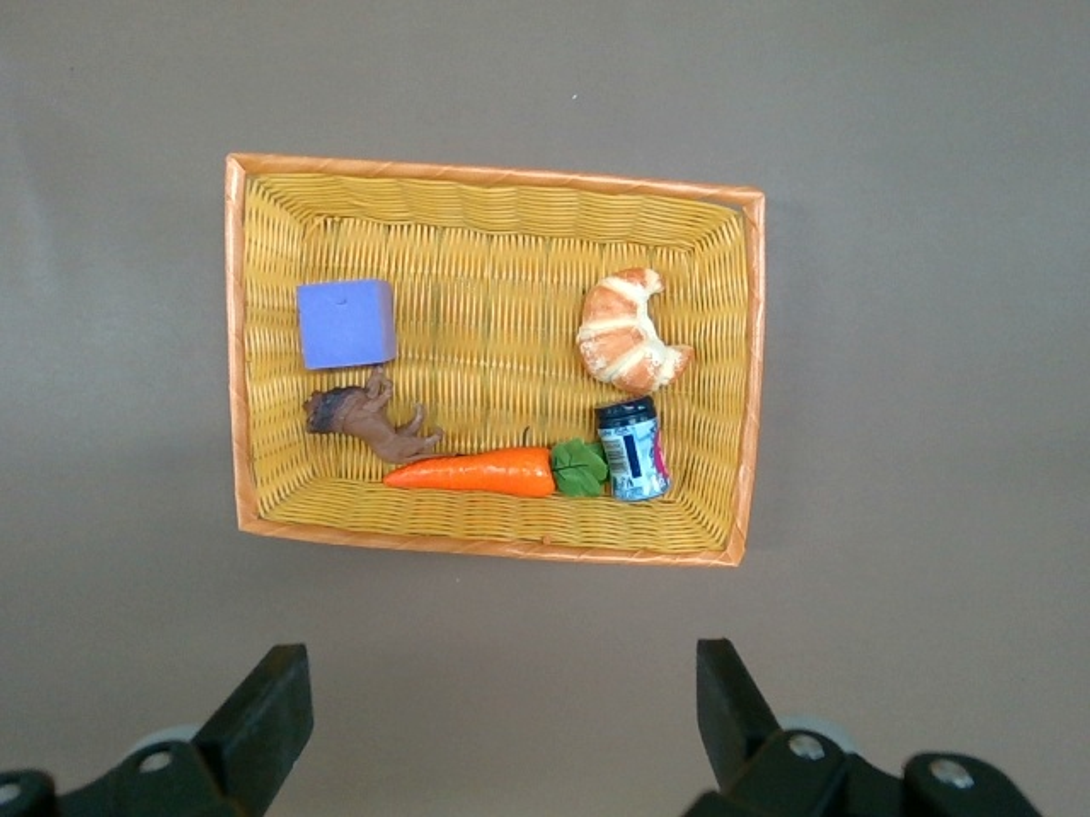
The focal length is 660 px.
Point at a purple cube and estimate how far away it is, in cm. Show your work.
Position in the image: (346, 315)
Opposite edges: (300, 327), (392, 320)
Apparent span = √((392 − 300)² + (327 − 320)²) = 92 px
Actual span ≈ 6.6 cm
Depth = focal length × actual span / apparent span = 660 × 6.6 / 92 = 47.3 cm
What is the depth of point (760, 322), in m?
0.486
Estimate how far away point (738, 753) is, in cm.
11.6
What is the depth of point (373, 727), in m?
0.583
